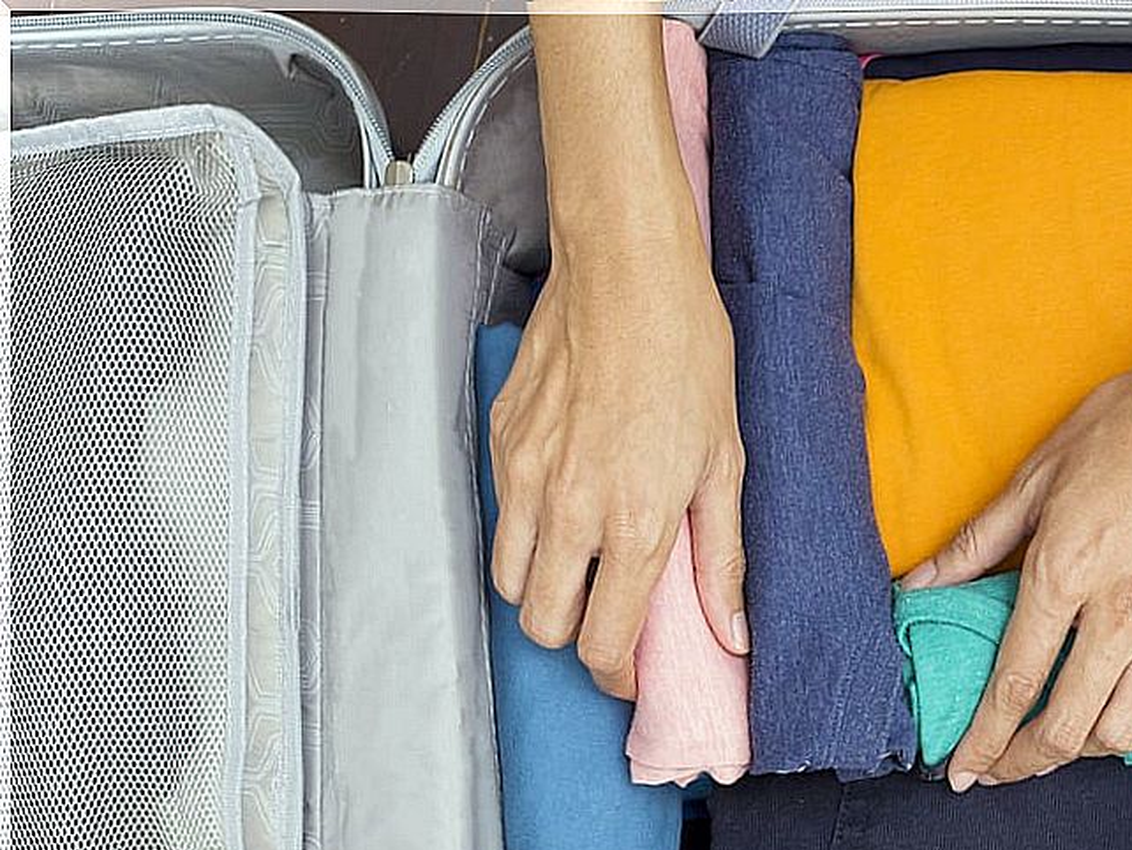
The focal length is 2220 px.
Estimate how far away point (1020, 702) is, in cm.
84.7
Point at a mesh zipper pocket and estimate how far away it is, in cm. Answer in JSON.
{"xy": [157, 588], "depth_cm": 87.5}
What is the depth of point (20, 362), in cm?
89.3
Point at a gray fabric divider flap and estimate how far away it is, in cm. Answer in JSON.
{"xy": [404, 595], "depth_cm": 88.8}
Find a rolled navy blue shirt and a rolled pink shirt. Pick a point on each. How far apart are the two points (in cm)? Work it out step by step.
Rolled navy blue shirt: pixel (803, 415), depth ~ 85.4 cm
Rolled pink shirt: pixel (677, 623), depth ~ 84.4 cm
Gap across the image ~ 9.3 cm
Depth gap = 85.4 - 84.4 = 1.0 cm
Straight-line distance = sqrt(gap across the image**2 + depth gap**2) = sqrt(9.3**2 + 1.0**2) = 9.4 cm
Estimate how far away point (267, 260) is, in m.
0.895
